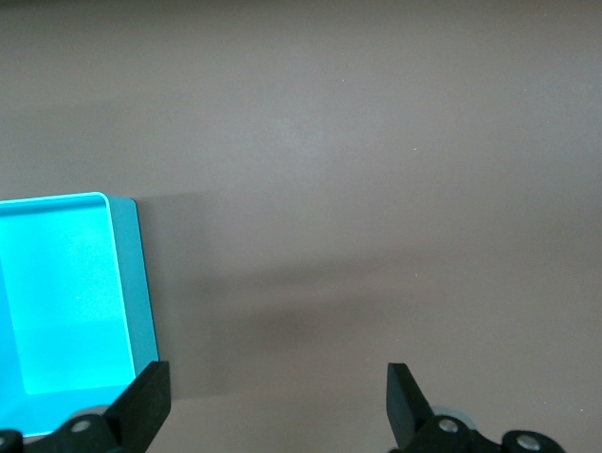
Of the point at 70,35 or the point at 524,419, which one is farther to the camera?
the point at 524,419

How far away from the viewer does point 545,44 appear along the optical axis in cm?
51.8

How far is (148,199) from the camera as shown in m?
0.538

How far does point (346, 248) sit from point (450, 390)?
287 millimetres

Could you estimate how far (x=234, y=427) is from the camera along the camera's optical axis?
58.0 centimetres

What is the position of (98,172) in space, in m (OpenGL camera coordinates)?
(-0.294, 0.078, -0.532)

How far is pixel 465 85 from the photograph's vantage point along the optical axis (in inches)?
20.61

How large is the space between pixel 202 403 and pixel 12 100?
524mm

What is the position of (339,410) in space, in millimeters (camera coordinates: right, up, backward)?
(62, -293, -579)

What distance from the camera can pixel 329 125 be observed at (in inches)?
20.79

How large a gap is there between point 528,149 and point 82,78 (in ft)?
2.131

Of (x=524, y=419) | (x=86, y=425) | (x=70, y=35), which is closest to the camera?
(x=86, y=425)

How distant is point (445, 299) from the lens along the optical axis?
56.1cm

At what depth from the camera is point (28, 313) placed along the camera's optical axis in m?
0.552

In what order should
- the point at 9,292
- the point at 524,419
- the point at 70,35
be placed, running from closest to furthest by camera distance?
the point at 70,35 < the point at 9,292 < the point at 524,419

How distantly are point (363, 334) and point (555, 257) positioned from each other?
0.316m

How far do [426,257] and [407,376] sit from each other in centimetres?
44.5

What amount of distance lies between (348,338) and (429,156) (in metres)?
0.300

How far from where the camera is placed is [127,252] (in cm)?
48.5

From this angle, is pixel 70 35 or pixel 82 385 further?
pixel 82 385

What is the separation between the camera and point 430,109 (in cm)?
52.7

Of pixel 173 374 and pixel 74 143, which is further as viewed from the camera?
pixel 173 374

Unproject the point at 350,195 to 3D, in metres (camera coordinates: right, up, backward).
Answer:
(0.072, 0.046, -0.540)
